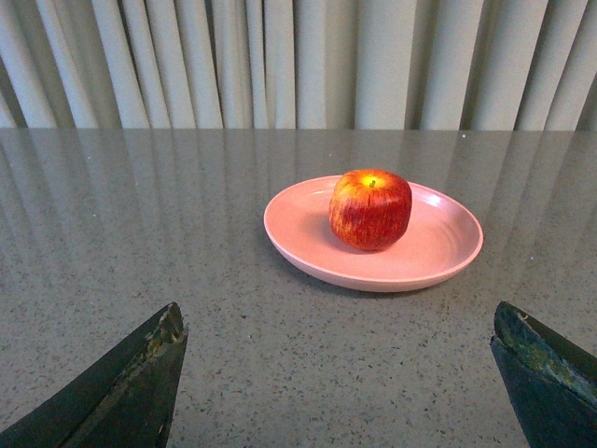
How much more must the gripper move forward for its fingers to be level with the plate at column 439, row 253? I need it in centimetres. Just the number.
19.7
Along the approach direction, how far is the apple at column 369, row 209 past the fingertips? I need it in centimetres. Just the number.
18.6
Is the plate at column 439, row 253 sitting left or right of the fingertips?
right
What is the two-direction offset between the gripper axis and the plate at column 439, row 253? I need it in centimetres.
11.7 to the right; 11.4 down
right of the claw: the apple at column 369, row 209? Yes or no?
Yes
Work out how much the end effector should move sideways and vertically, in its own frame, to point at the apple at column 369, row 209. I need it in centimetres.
4.8 to the right; 6.4 down
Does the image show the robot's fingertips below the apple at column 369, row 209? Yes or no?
Yes
